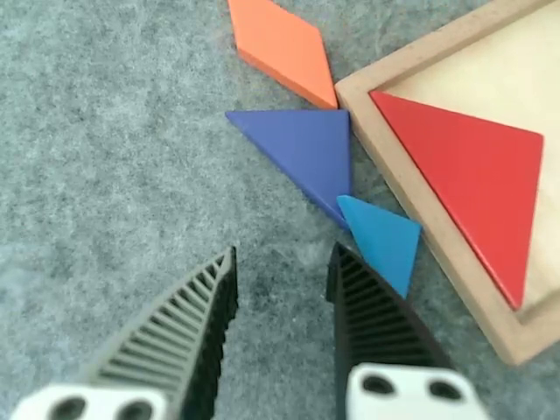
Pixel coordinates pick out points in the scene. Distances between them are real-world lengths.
- How far is the spot at pixel 497,130 to the spot at pixel 269,109?
- Approx. 8.6 centimeters.
- Find the distance between the spot at pixel 497,130 and the camera.
- Approx. 14.6 centimeters.
- Estimate, in the real 3D scene, the distance from the spot at pixel 446,313 to the spot at pixel 346,86.
- Approx. 9.2 centimeters.
- The spot at pixel 269,109 — depth?
- Approx. 15.9 centimeters.
- how far away is the spot at pixel 245,211 from the camera in this shot
- Approx. 15.1 centimeters.
- how far away is the spot at pixel 485,68 from the spot at pixel 245,211
- Approx. 11.3 centimeters.
- From the viewpoint of this shot, is the spot at pixel 346,86 under 20 centimeters away? Write 1 for yes and 0 for no.
- 1
